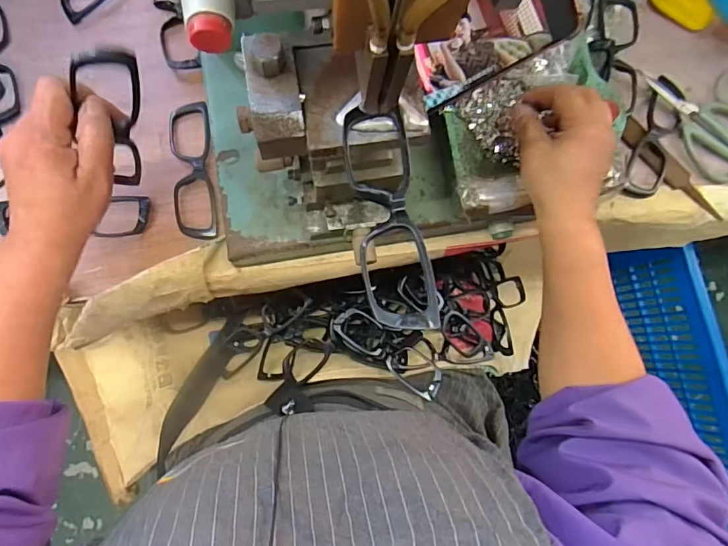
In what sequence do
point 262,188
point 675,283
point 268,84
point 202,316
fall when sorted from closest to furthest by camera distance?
point 268,84, point 262,188, point 202,316, point 675,283

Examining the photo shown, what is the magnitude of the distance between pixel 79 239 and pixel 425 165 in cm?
29.1

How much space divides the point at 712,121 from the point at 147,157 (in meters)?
0.58

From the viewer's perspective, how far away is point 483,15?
0.37 m

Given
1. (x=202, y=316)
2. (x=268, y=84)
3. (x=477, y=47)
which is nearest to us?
(x=268, y=84)

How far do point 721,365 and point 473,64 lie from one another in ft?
2.52

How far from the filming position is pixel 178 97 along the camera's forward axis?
47.1cm

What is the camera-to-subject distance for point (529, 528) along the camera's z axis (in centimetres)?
23.4

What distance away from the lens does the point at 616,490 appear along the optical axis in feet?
0.96

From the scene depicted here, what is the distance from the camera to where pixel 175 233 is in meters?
0.45

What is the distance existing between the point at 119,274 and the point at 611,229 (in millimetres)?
633

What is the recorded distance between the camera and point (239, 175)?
0.42 m

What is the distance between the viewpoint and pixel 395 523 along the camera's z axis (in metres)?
0.23

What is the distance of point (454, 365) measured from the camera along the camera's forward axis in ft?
1.94

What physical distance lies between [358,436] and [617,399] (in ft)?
0.61

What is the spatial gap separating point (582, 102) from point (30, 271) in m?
0.41

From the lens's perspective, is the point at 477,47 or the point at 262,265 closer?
the point at 477,47

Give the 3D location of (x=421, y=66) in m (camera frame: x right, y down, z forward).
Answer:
(0.047, -0.171, 0.390)

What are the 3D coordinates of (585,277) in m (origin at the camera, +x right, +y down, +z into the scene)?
(0.170, 0.003, 0.371)

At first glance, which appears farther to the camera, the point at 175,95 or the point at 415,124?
the point at 175,95

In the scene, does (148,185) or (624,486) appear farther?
(148,185)

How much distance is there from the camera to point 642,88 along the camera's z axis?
0.50 meters

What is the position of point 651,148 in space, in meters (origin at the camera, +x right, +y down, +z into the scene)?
(0.290, -0.127, 0.492)
